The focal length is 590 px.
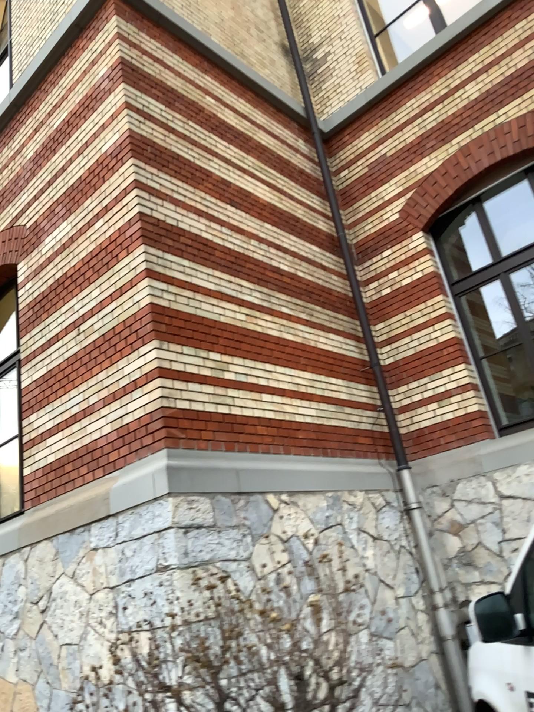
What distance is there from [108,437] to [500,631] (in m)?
2.83

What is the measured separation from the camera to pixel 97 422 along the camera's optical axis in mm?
4375

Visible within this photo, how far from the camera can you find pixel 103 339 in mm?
4504

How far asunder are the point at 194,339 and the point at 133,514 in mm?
1355

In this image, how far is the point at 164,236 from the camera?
4.52 meters

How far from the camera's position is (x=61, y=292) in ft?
16.2

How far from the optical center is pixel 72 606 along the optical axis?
3.92m

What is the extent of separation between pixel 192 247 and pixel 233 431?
58.6 inches

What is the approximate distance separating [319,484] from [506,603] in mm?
2079

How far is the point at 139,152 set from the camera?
485 cm

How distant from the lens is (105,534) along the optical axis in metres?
3.85

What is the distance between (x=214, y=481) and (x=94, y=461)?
100cm

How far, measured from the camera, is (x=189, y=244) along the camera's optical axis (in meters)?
4.67

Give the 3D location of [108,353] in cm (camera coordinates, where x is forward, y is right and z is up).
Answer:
(444, -119, -4)

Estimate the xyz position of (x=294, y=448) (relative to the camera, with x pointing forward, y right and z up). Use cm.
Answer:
(476, 24, -80)

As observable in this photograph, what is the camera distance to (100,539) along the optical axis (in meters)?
3.87

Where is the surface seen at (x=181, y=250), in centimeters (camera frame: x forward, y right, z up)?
(457, -66, 76)
